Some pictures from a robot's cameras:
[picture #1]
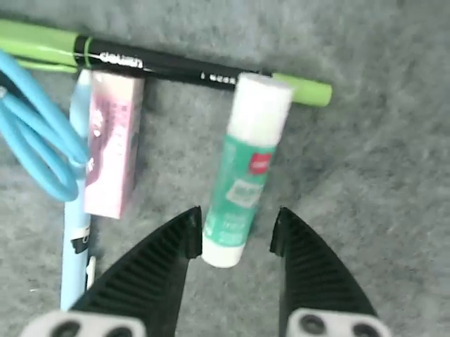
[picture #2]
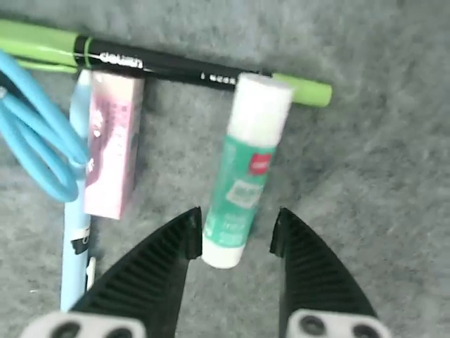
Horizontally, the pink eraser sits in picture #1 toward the left.
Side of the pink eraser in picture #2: left.
